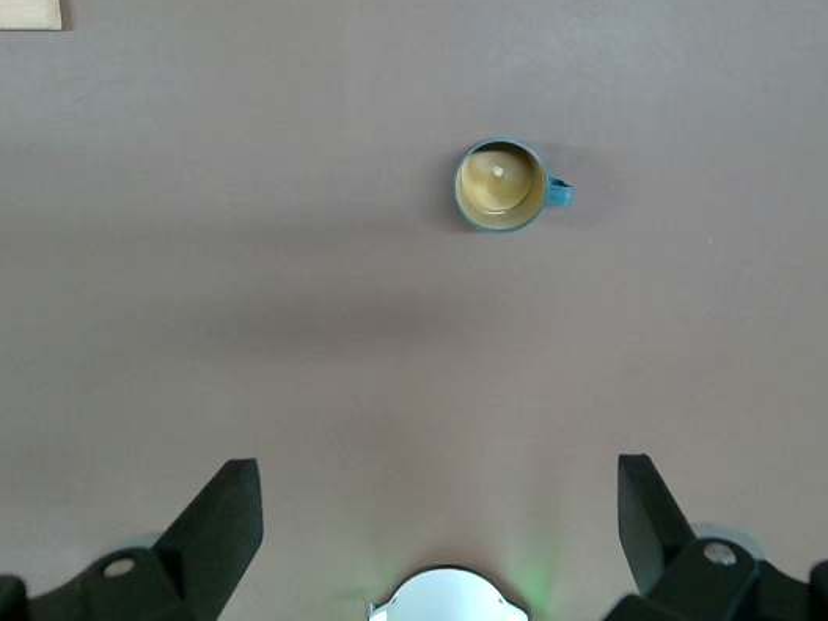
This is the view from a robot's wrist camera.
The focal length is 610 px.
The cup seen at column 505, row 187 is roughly 9.2 centimeters across.
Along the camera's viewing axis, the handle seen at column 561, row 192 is 59.8 centimeters out.
